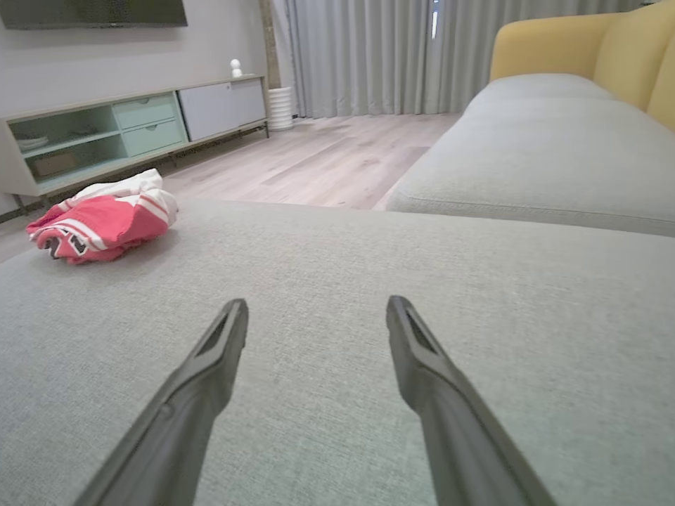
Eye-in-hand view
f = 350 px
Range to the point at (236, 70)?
around 300.0 centimeters
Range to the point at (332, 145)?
around 268.1 centimeters
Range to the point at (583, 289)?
around 26.4 centimeters
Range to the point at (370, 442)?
around 17.1 centimeters
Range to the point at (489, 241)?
around 34.9 centimeters
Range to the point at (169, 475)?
around 5.5 centimeters
